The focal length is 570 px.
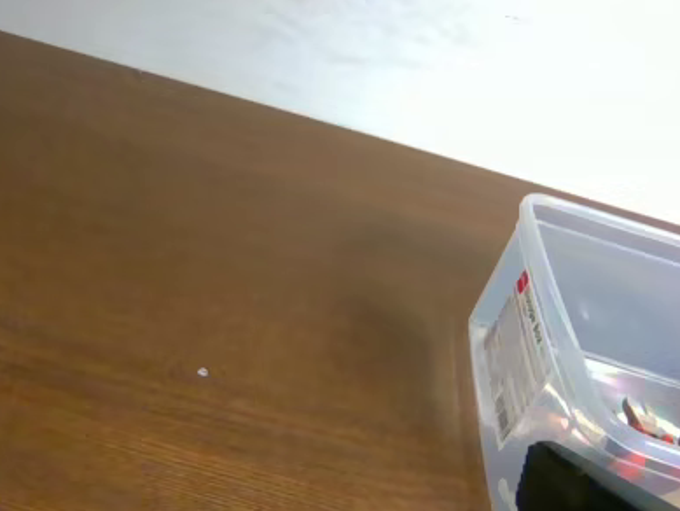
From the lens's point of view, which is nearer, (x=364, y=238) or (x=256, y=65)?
(x=364, y=238)

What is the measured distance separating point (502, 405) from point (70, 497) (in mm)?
221

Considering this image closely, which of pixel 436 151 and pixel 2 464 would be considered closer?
pixel 2 464

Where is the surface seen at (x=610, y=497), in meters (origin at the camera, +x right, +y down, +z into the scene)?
(0.035, 0.031, 0.078)

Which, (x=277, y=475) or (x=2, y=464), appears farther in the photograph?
(x=277, y=475)

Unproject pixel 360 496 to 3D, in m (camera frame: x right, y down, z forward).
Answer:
(0.009, 0.116, 0.274)

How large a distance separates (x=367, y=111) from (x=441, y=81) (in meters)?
0.077

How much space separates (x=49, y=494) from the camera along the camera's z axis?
0.222 metres

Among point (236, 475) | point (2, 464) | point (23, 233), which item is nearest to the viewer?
point (2, 464)

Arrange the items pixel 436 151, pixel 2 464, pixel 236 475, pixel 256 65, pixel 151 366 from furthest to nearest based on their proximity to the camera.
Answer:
1. pixel 436 151
2. pixel 256 65
3. pixel 151 366
4. pixel 236 475
5. pixel 2 464

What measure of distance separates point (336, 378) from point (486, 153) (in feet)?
1.263

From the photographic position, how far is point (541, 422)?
26.6 cm

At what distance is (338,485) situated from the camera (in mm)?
274

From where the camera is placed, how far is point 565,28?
56.0cm

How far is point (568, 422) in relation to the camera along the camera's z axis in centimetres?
24.0

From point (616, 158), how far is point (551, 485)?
61.0cm

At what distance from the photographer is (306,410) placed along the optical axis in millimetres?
305

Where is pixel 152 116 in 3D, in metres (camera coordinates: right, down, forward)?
(-0.175, -0.130, 0.515)

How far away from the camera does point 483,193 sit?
588mm

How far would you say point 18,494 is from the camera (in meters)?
0.217

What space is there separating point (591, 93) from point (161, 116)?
1.360 feet

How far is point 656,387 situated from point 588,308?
0.261ft

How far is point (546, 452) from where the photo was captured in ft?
0.307
